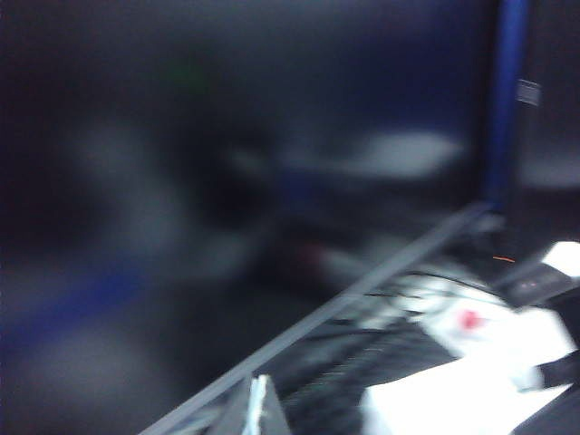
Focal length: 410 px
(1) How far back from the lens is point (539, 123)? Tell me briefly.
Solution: Roughly 0.529 meters.
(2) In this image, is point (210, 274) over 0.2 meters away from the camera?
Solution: yes
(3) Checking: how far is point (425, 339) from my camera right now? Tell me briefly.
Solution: The camera is 0.500 meters from point (425, 339).
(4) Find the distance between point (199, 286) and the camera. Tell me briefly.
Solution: 0.307 meters, roughly.
